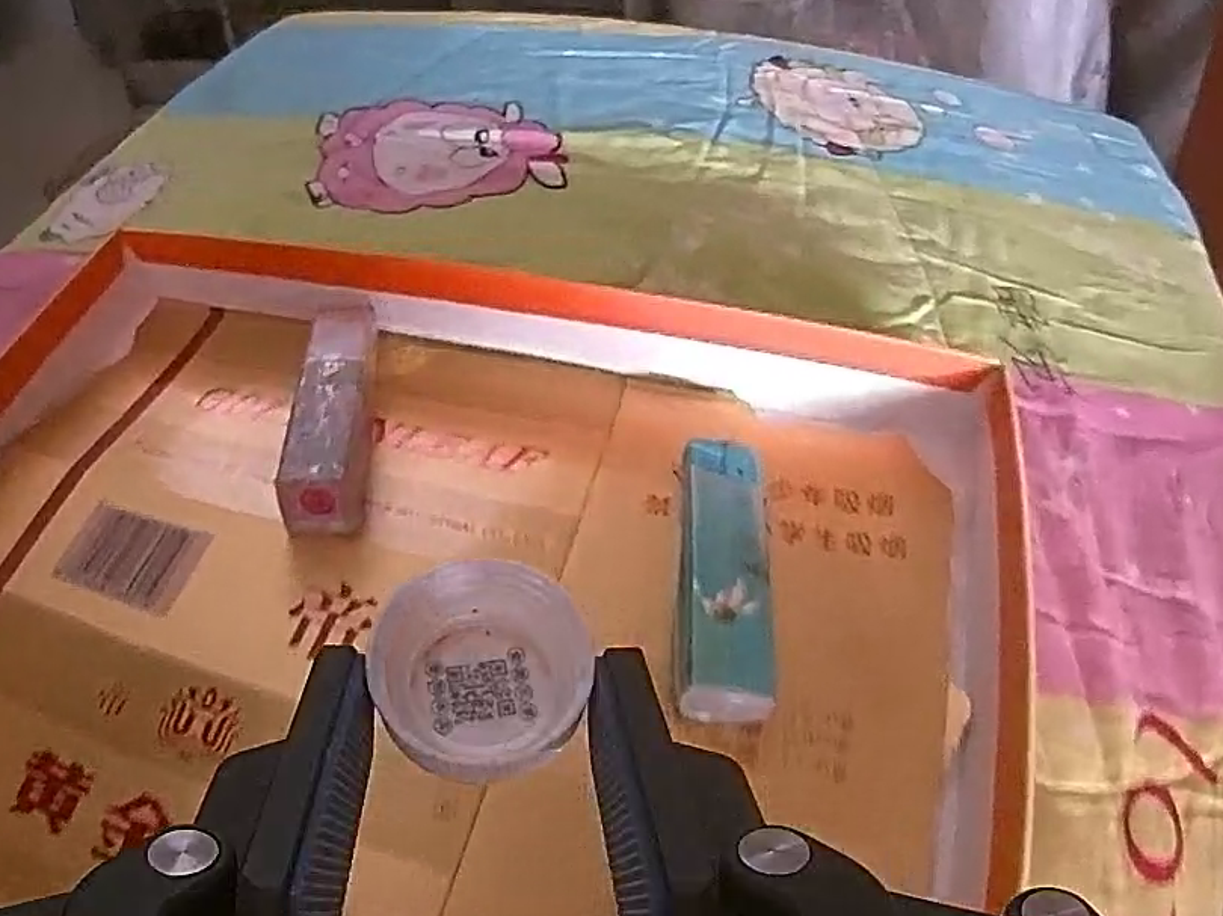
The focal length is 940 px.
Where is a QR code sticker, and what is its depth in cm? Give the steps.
Pixel: (467, 690)
Edge pixels: (430, 699), (530, 682)
Size in pixels = sqrt((530 - 430)**2 + (699 - 682)**2) = 101 px
Physical size ~ 1.4 cm
Depth = focal length * physical size / size in pixels = 940 * 1.4 / 101 = 13.0 cm
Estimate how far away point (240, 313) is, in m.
0.323
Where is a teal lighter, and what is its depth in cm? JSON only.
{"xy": [727, 568], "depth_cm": 21.8}
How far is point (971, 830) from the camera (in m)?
0.170
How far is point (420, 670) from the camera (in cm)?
12.3
